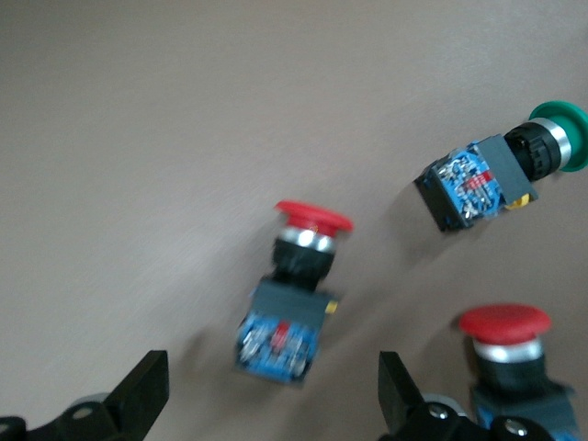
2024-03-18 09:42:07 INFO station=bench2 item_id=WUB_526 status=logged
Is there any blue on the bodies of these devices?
Yes, there is.
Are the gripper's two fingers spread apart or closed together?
The gripper's two fingers are spread apart.
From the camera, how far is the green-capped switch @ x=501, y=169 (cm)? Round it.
Roughly 17 cm.
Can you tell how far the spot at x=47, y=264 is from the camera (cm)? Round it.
Roughly 18 cm.
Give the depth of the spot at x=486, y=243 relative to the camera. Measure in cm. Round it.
Roughly 19 cm.
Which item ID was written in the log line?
WUB_526
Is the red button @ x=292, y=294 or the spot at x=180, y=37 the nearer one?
The red button @ x=292, y=294.
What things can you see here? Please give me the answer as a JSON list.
["push button with a red cap", "push button with a red cap", "push button with a green cap", "black gripper fingers", "plain pale surface"]
